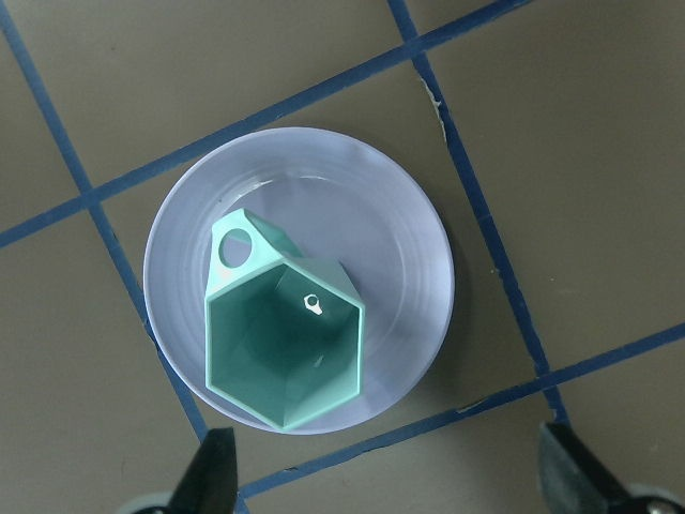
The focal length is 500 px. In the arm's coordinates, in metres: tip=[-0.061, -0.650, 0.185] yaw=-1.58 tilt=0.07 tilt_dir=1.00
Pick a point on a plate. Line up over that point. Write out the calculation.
Plate: at (344, 200)
Where the gripper would land: (380, 322)
Gap right in the image ~ -0.023 m
Gap up in the image ~ 0.083 m
Image right, in the arm's axes = (cos(yaw), sin(yaw)) = (cos(-1.58), sin(-1.58)) = (-0.009, -1.000)
Image up, in the arm's axes = (-sin(yaw), cos(yaw)) = (1.000, -0.009)
Move = gap right * image right + gap up * image up = -0.023 * (-0.009, -1.000) + 0.083 * (1.000, -0.009) = (0.083, 0.022) m
New position = tip + move = (-0.061, -0.650) + (0.083, 0.022) = (0.022, -0.628) m
Distance to move = sqrt(0.083**2 + 0.022**2) = 0.086 m
Lined up before moving (within 0.02 m)? 0.086 >= 0.02, so no
